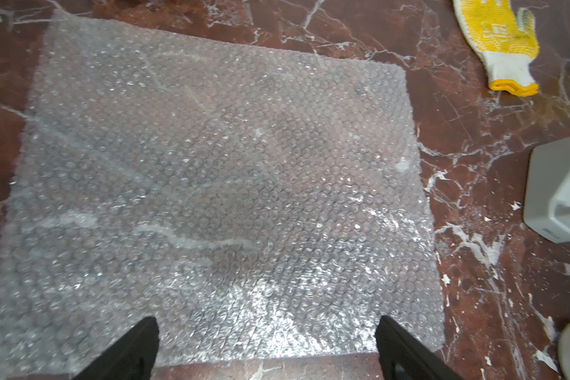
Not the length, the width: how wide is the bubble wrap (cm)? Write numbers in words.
forty-one centimetres
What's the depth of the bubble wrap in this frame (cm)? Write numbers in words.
twenty-two centimetres
